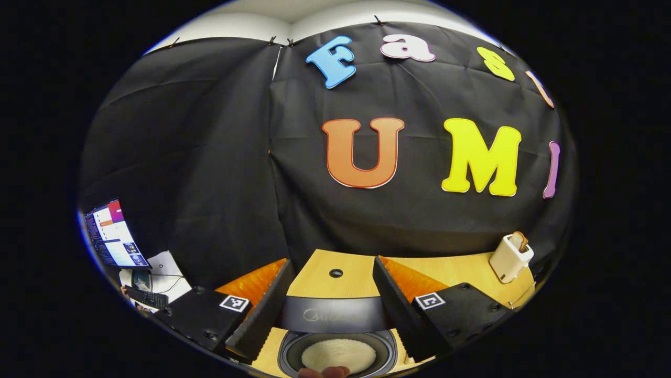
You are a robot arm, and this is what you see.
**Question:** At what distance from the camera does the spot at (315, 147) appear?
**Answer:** 70cm

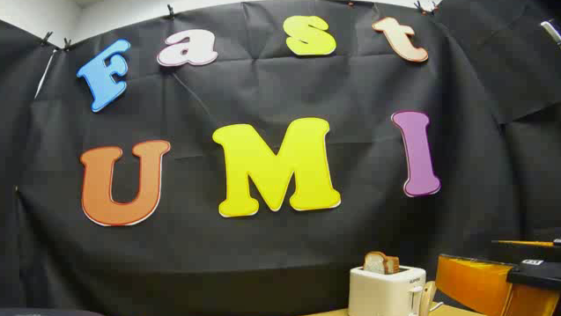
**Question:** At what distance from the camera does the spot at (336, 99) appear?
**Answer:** 83cm

